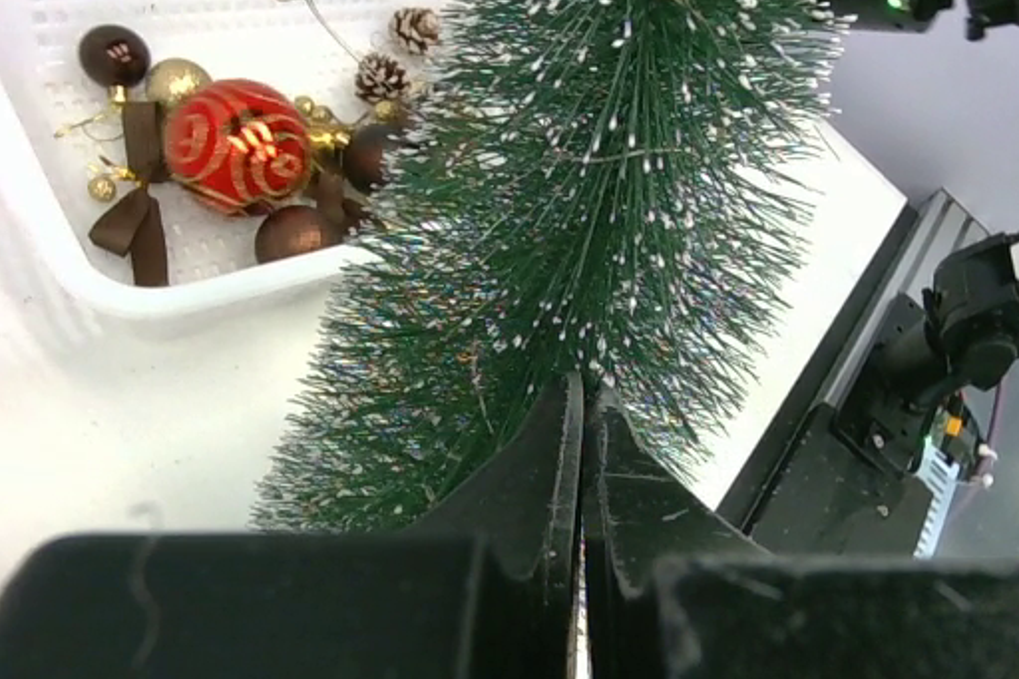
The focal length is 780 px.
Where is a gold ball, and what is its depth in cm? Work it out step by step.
Location: (174, 80)
Endpoints: (148, 99), (194, 64)
Size in pixels = √((194 − 148)² + (99 − 64)²) = 58 px
True size ≈ 3.4 cm
Distance = focal length × true size ÷ size in pixels = 780 × 3.4 ÷ 58 = 45.7 cm
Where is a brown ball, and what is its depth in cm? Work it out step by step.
Location: (293, 231)
Endpoints: (255, 241), (325, 222)
Size in pixels = √((325 − 255)² + (241 − 222)²) = 73 px
True size ≈ 3.8 cm
Distance = focal length × true size ÷ size in pixels = 780 × 3.8 ÷ 73 = 40.6 cm
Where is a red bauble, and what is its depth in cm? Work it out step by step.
Location: (235, 142)
Endpoints: (168, 166), (302, 123)
Size in pixels = √((302 − 168)² + (166 − 123)²) = 141 px
True size ≈ 7.5 cm
Distance = focal length × true size ÷ size in pixels = 780 × 7.5 ÷ 141 = 41.5 cm
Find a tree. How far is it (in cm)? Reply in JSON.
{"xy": [594, 216], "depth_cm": 14.7}
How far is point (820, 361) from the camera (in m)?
0.64
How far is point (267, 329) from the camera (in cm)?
43.8
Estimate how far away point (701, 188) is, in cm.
14.8
